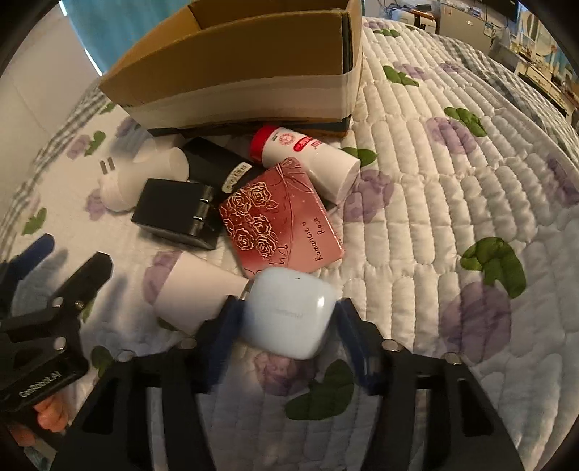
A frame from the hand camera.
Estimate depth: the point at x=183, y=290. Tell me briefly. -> Roughly 4.8in.
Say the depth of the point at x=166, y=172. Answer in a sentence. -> I'd estimate 5.8in.
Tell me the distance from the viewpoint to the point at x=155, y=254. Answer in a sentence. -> It's about 6.0in away.
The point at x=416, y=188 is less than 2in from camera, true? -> nope
